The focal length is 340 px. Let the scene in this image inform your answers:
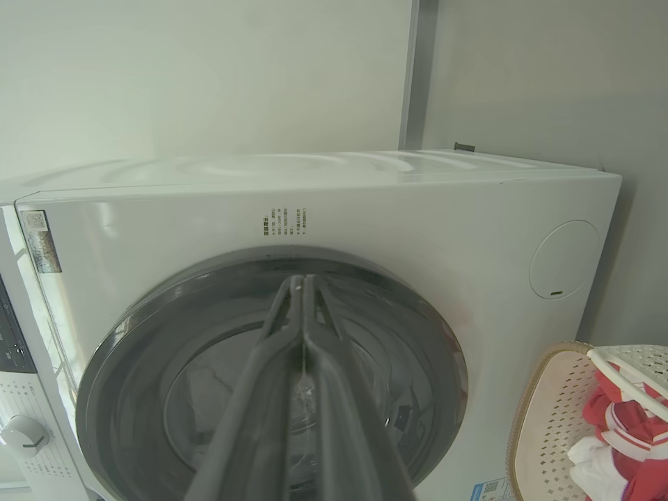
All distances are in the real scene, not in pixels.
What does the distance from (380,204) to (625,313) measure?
39.2 cm

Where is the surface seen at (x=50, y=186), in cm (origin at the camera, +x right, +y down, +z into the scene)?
(-33.7, -7.6, 39.2)

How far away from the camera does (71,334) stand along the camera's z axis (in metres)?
0.375

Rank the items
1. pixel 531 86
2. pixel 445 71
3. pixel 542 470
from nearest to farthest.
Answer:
pixel 542 470, pixel 531 86, pixel 445 71

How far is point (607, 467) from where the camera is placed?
1.228 ft

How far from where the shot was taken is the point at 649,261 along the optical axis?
452 mm

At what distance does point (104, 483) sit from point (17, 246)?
0.318 metres

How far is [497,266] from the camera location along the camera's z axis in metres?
0.456

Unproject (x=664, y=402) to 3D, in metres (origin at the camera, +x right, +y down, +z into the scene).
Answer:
(0.314, 0.144, 0.314)

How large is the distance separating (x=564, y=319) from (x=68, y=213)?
644mm

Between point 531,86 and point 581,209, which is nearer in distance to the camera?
point 581,209

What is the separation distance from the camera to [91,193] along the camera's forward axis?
0.353m

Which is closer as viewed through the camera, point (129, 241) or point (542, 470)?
point (129, 241)

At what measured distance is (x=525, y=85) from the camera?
0.678 meters

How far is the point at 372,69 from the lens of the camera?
38.10 inches

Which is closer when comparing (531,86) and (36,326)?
(36,326)

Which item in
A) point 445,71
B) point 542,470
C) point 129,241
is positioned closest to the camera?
point 129,241

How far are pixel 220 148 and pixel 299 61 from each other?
30.6cm

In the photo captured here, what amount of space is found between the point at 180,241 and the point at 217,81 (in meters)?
0.691

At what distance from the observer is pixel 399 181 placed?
410mm

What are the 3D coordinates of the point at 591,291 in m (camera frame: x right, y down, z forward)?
(0.398, 0.064, 0.536)

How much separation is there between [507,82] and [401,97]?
339 millimetres

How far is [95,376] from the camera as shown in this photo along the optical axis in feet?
1.193
